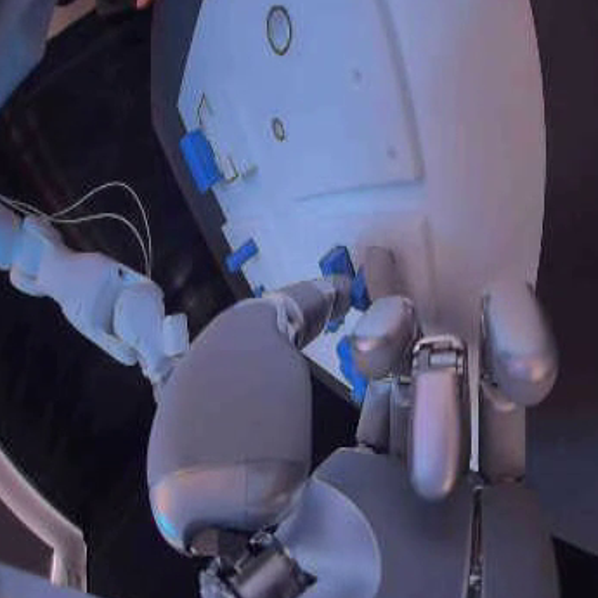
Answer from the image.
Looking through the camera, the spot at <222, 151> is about 20.3 centimetres away.
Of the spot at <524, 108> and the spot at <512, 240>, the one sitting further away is the spot at <512, 240>.
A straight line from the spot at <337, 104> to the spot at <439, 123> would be 4.9 centimetres long.
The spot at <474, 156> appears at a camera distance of 6.7 centimetres.
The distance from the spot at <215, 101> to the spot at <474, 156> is 19.9 centimetres.
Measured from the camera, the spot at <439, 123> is 7.2 centimetres away.
